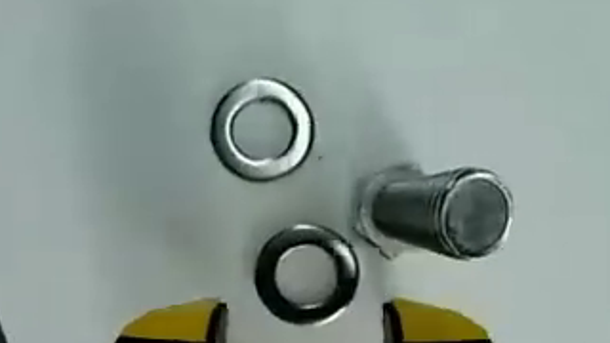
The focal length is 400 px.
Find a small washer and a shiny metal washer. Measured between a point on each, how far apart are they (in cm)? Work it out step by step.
Small washer: pixel (305, 235), depth ≈ 13.7 cm
Shiny metal washer: pixel (260, 88), depth ≈ 14.7 cm
Difference across the image ≈ 5.4 cm
Depth difference = 14.7 - 13.7 = 1.0 cm
Total distance = √(difference across the image² + depth difference²) = √(5.4² + 1.0²) = 5.5 cm
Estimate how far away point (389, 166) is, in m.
0.144
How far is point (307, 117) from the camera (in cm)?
14.4
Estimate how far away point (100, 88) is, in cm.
14.8
